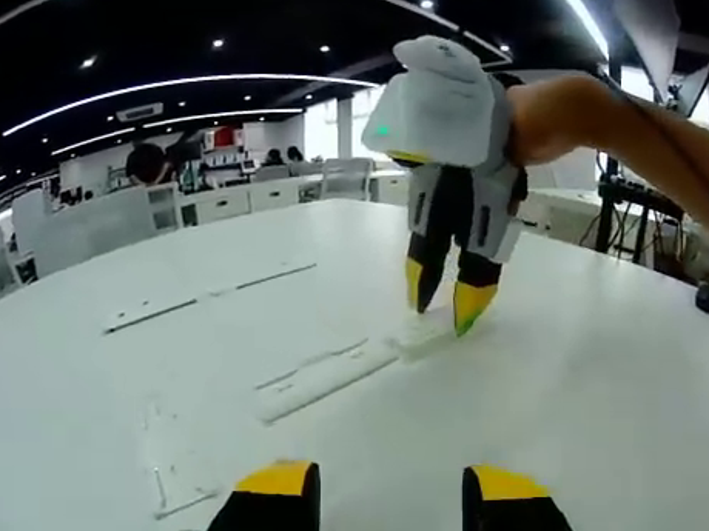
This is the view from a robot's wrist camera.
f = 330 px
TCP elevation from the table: 4 cm
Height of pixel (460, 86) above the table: 18 cm
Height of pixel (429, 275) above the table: 5 cm
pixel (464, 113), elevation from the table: 16 cm
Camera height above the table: 14 cm
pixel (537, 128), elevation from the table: 16 cm
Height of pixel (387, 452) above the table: 0 cm
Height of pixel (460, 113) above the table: 16 cm
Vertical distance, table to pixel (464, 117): 16 cm
